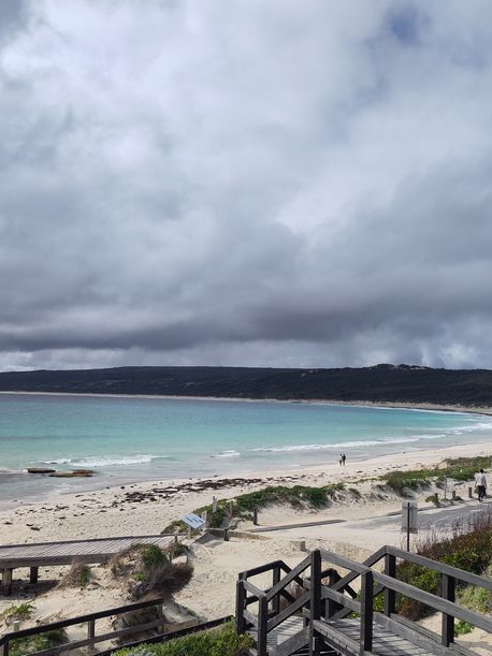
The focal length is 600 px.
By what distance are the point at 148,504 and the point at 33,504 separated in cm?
567

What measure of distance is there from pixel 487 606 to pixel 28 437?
56185mm

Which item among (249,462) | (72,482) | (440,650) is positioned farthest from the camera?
(249,462)

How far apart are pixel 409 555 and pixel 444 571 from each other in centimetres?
75

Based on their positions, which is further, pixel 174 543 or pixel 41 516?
pixel 41 516

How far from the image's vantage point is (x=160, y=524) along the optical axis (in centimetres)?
2282

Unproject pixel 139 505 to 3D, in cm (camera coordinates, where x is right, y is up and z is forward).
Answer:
(-491, -826, 2741)

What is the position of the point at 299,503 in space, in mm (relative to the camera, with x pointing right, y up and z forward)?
(2241, -7428, 24680)

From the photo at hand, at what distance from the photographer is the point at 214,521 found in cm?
2051

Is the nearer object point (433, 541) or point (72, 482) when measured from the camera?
point (433, 541)

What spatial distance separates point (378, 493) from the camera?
26672 millimetres

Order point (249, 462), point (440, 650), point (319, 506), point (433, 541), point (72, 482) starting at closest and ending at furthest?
point (440, 650) < point (433, 541) < point (319, 506) < point (72, 482) < point (249, 462)

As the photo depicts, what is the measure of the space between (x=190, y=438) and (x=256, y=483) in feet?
98.4

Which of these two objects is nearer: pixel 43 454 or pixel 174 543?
pixel 174 543

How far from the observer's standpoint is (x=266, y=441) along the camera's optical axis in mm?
60216

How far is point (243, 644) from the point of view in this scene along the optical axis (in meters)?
7.70

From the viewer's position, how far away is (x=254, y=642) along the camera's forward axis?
25.5 ft

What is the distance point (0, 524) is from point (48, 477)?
12.9 meters

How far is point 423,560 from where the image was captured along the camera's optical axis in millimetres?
6256

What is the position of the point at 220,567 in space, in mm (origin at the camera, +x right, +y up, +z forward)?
(-622, -6013, 14666)

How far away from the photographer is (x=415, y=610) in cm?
882

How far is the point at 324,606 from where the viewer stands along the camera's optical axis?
8.65 meters

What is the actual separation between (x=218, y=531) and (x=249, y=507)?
4.42 metres
